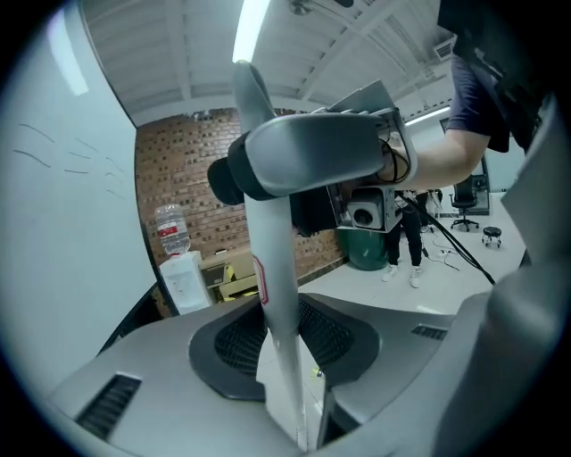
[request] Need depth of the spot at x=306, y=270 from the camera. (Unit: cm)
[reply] 167 cm
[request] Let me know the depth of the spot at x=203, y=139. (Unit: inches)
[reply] 48 in
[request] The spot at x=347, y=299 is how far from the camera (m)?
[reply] 1.16 m
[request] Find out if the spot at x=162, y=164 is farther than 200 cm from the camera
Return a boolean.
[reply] False
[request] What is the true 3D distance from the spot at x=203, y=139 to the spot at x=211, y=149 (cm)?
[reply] 16 cm
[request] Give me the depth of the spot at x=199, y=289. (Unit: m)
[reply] 0.91 m
